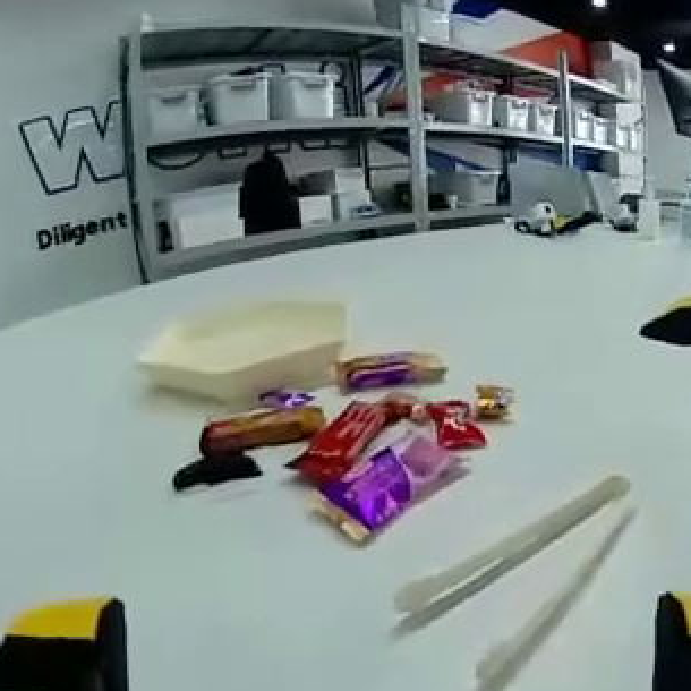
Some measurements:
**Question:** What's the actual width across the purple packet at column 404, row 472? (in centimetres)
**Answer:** 3.4 cm

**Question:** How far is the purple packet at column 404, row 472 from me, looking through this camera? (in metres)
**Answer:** 0.248 m

